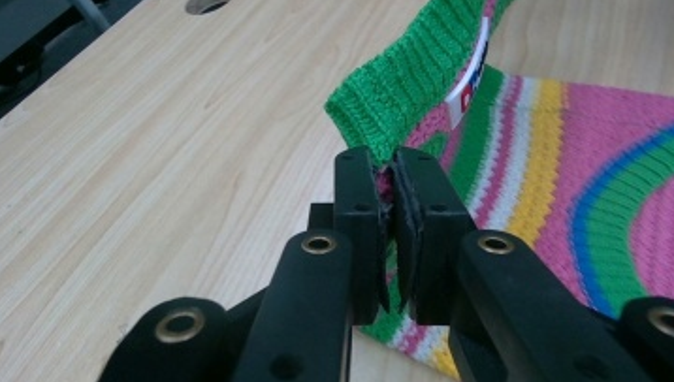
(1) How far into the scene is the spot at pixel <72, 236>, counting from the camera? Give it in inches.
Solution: 9.7 in.
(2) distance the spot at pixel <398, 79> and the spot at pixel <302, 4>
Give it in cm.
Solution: 25.5 cm.
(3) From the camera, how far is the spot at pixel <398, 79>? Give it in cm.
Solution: 12.3 cm.
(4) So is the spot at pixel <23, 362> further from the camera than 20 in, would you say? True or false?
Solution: False.
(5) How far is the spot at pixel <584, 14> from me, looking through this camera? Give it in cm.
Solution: 25.5 cm.
